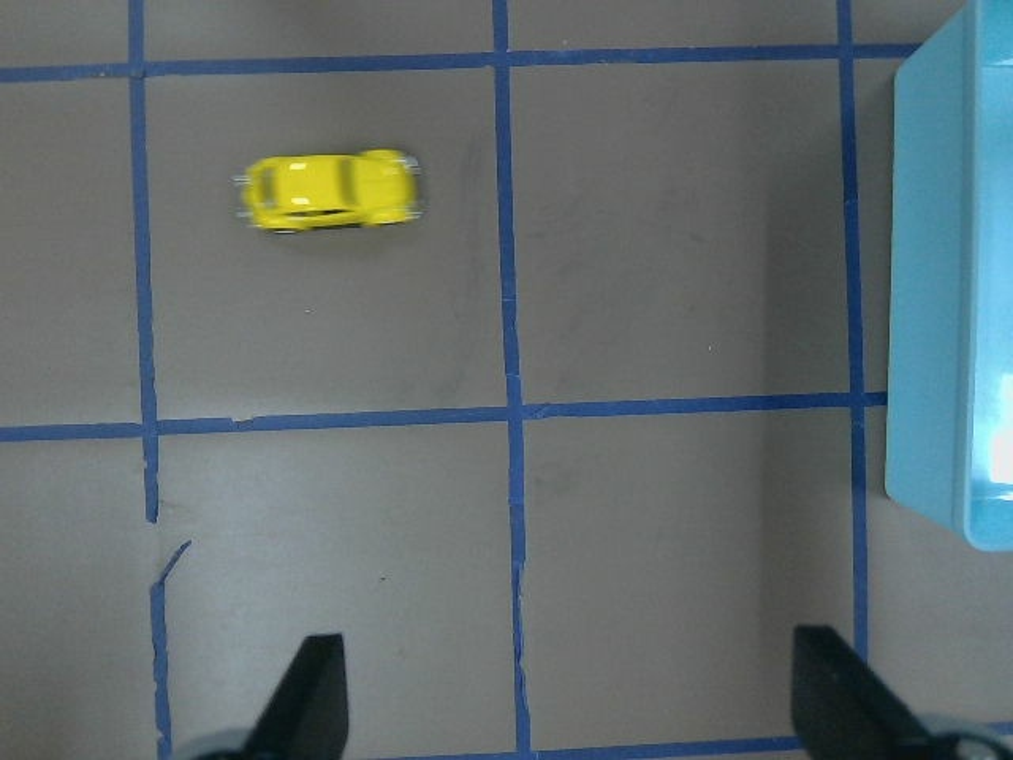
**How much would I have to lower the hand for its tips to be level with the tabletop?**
0.339 m.

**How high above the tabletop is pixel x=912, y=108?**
0.025 m.

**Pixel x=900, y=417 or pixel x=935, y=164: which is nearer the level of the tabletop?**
Pixel x=900, y=417.

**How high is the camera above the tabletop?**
0.497 m.

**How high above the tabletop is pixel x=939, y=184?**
0.058 m.

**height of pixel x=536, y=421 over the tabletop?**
0.000 m.

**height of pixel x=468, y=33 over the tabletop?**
0.000 m.

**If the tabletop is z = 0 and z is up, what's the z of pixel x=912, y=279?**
0.029 m.

